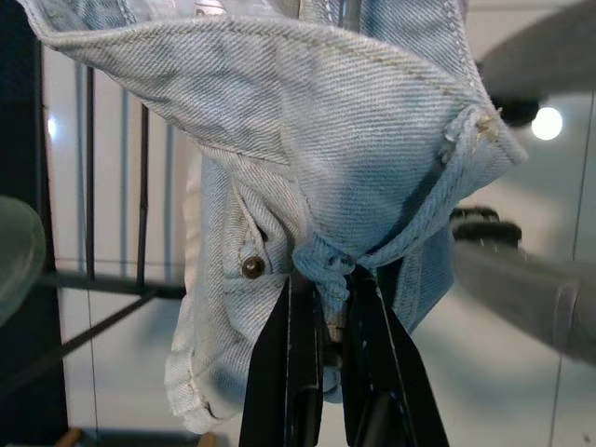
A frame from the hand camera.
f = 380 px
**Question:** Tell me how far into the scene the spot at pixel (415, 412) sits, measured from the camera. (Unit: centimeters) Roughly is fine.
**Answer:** 7

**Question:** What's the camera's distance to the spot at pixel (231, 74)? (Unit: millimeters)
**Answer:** 82

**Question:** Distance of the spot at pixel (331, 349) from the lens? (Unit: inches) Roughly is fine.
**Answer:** 3

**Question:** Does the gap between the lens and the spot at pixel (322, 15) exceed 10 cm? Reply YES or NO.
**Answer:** NO

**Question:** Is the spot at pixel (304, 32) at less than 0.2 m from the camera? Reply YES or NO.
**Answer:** YES

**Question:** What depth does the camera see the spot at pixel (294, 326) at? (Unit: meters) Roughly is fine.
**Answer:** 0.08

